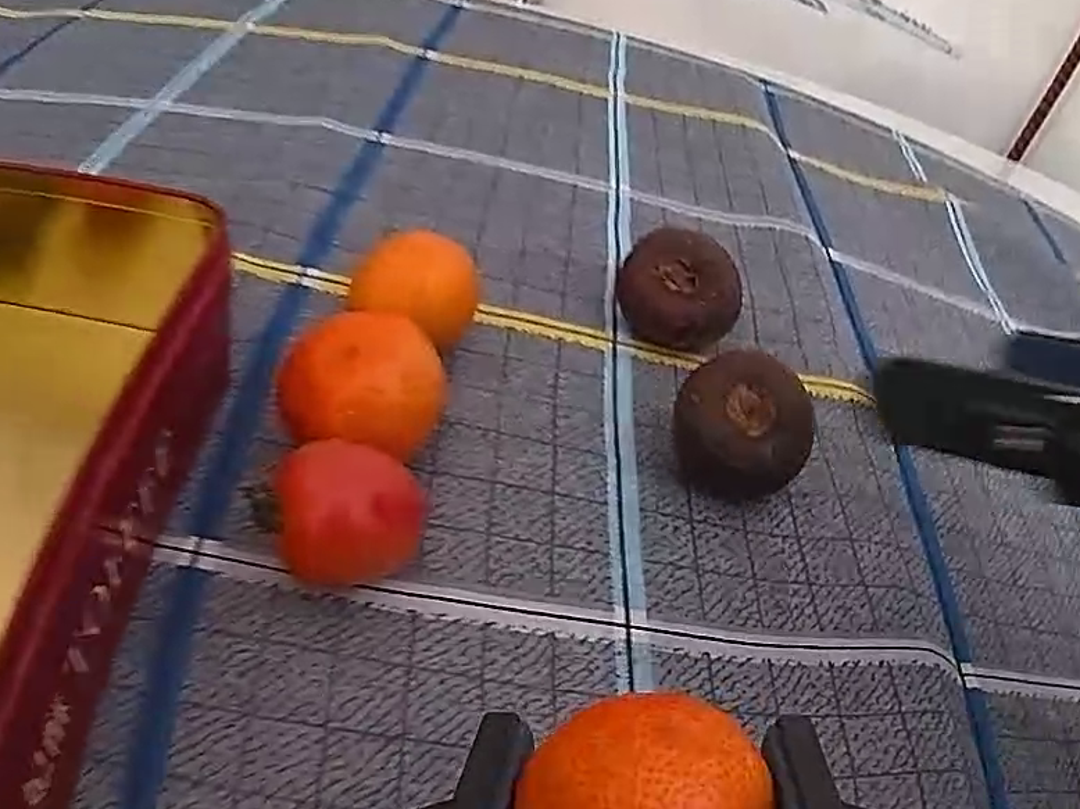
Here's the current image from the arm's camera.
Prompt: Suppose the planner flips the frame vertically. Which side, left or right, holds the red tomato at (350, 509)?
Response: left

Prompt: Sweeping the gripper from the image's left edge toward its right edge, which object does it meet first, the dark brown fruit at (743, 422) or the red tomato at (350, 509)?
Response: the red tomato

